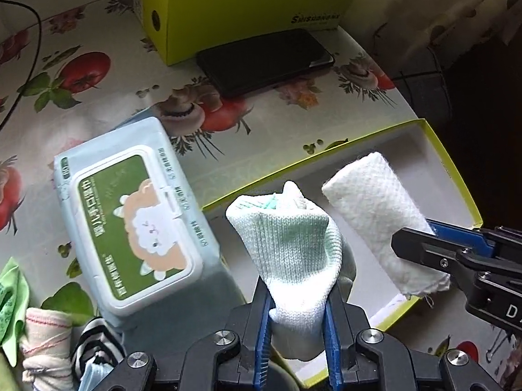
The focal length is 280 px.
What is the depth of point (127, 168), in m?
0.153
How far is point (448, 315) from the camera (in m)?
0.276
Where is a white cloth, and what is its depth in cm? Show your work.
Location: (368, 194)
Opposite edges: (368, 247), (419, 210)
Span in the image = √((419 - 368)² + (247 - 210)²) = 63 px
Real span ≈ 4.1 cm
Depth = focal length · real span / span in the image = 280 · 4.1 / 63 = 18.2 cm
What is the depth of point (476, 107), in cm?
77.0
